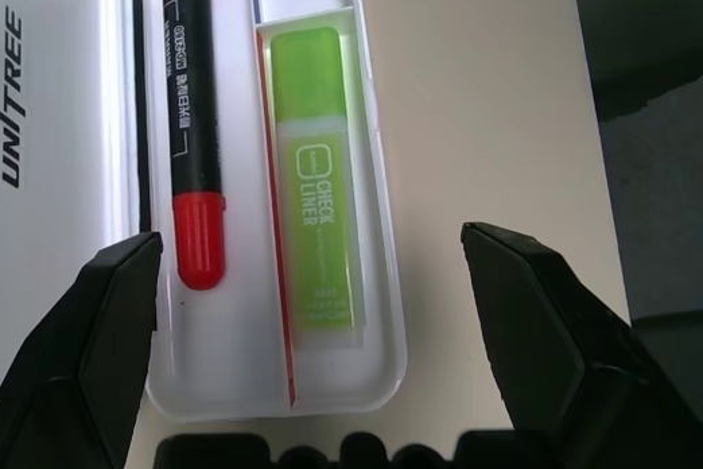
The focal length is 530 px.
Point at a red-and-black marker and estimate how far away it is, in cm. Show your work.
Location: (187, 173)
Edges: (169, 125), (216, 123)
Apparent size = sqrt((216 - 169)**2 + (125 - 123)**2) = 47 px
True size ~ 1.6 cm
Distance = focal length * true size / apparent size = 530 * 1.6 / 47 = 18.0 cm
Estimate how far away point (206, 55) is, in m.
0.192
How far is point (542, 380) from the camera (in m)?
0.087
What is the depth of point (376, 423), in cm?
16.9
